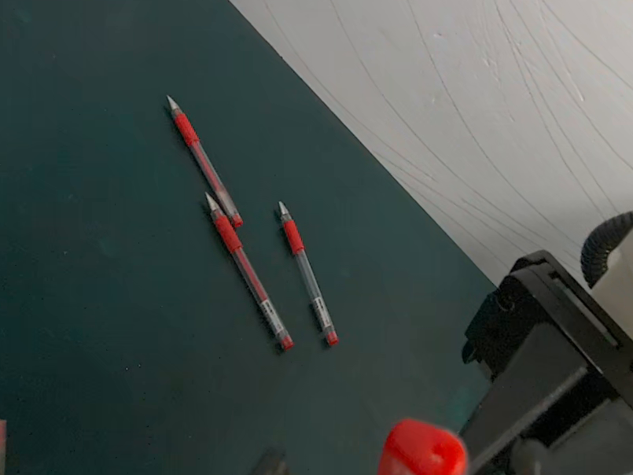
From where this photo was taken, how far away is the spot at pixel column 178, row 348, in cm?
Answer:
35.5 cm.
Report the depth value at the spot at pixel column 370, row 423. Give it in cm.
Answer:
40.5 cm.
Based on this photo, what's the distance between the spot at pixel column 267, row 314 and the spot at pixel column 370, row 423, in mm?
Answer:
108 mm.
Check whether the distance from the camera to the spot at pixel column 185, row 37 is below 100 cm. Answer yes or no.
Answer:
Yes.
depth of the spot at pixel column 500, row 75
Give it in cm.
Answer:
60.3 cm.
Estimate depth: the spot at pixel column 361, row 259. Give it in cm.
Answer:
51.8 cm.
